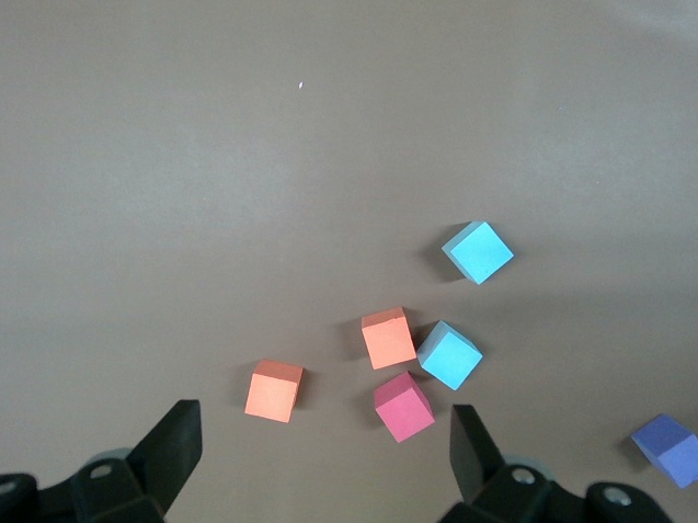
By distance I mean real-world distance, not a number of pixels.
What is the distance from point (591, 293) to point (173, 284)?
1.994ft

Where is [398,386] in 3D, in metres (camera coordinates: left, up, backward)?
(-0.070, -0.178, -0.603)

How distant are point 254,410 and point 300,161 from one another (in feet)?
1.144

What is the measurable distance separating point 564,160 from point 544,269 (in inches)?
6.09

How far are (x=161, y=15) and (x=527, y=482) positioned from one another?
675 mm

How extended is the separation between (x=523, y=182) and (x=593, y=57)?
7.41 inches

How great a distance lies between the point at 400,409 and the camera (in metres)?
0.578

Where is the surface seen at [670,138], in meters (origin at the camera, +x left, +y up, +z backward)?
(-0.446, 0.171, -0.583)

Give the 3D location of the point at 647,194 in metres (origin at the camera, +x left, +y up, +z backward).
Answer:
(-0.422, 0.095, -0.593)

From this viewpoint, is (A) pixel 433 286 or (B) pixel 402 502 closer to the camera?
(A) pixel 433 286

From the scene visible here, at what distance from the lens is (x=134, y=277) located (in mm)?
617

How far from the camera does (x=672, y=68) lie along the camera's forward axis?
0.571m

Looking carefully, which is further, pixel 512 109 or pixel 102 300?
pixel 102 300

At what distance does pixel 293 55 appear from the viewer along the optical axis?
1.888 feet

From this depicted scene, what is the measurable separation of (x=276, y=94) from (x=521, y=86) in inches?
13.16

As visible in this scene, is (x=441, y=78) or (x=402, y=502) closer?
(x=441, y=78)

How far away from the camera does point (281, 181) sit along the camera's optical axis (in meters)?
0.597

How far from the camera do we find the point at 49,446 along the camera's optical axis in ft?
2.138

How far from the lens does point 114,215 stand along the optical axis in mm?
606

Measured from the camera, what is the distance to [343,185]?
0.597 metres

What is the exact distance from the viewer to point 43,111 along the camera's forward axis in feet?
1.931
